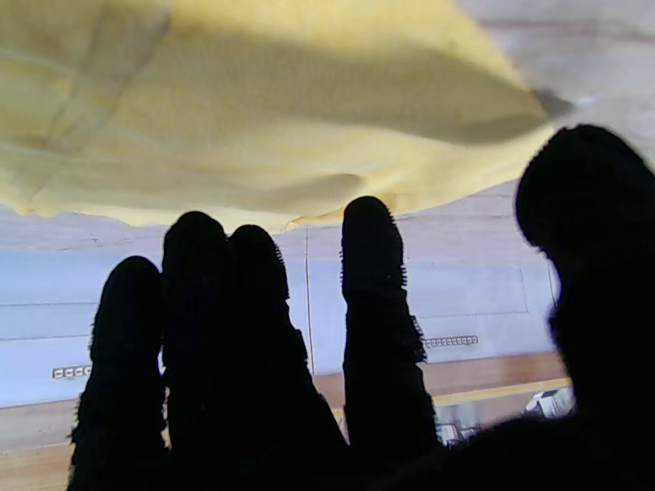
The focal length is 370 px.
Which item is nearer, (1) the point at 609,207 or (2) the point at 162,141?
(1) the point at 609,207

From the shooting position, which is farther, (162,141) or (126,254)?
(126,254)

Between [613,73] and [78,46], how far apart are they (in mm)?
102

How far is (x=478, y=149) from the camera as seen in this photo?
0.113 metres

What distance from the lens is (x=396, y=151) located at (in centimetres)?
11.3

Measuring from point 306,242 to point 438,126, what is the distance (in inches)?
7.08

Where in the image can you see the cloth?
[235, 110]

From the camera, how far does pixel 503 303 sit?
473mm

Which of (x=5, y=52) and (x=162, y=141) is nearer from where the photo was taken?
(x=5, y=52)

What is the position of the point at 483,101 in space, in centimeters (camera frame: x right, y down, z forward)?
(3.5, -3.3, 8.8)

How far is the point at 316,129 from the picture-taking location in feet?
0.320

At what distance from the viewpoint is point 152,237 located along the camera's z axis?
227 millimetres

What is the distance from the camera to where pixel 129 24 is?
5.7 cm

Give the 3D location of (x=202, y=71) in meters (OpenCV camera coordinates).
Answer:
(-0.025, -0.034, 0.071)

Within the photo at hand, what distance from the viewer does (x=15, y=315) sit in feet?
0.855

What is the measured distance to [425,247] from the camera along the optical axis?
12.28 inches

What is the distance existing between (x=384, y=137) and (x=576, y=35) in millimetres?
46

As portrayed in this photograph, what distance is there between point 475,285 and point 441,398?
13.8cm
